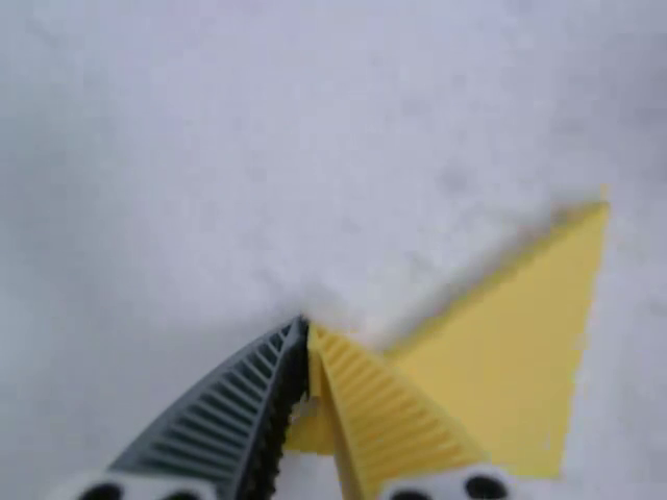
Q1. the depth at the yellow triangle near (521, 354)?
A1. Approx. 11 centimeters.

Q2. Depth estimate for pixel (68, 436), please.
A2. Approx. 14 centimeters.

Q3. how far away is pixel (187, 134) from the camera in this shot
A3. Approx. 11 centimeters.

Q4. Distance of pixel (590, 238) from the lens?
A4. Approx. 11 centimeters.

